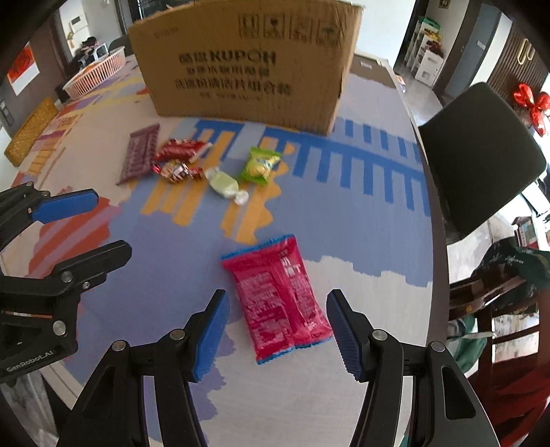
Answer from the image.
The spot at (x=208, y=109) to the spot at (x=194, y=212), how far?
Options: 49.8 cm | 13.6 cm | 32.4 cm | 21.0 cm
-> 13.6 cm
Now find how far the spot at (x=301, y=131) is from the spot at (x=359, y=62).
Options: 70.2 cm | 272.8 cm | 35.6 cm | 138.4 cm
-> 35.6 cm
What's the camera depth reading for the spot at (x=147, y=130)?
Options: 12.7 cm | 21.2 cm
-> 21.2 cm
